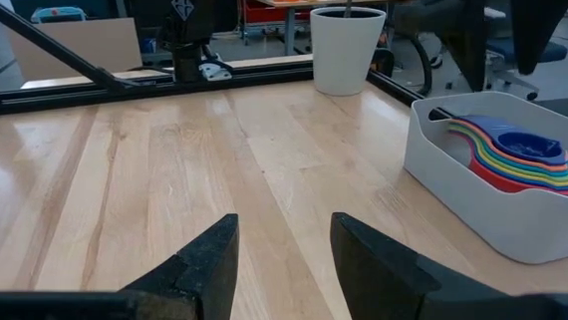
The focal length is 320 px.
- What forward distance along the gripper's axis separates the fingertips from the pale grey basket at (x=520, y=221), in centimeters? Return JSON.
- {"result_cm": 14.0}
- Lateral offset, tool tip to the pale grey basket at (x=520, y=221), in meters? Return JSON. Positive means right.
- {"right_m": 0.212}
